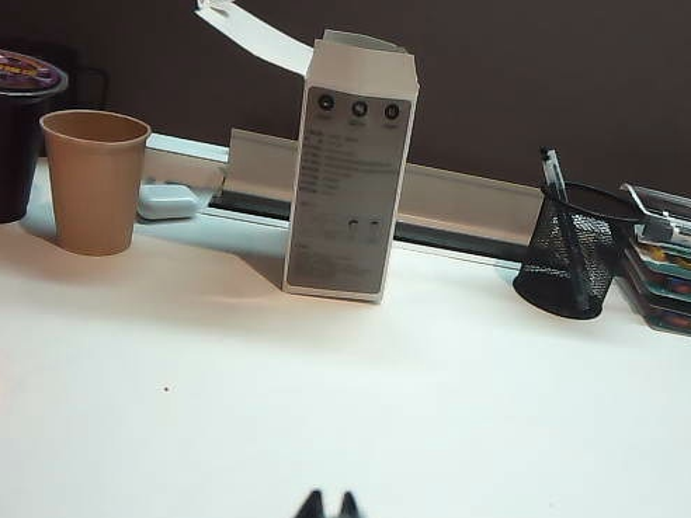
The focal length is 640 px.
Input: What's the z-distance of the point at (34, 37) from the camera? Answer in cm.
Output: 69.0 centimeters
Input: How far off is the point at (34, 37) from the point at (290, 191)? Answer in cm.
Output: 30.5 centimeters
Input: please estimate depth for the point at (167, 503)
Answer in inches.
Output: 12.0 inches
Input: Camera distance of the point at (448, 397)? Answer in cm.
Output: 41.3 centimeters
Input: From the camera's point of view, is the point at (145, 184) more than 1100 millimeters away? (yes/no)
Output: no
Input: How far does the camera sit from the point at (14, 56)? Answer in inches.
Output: 20.3 inches
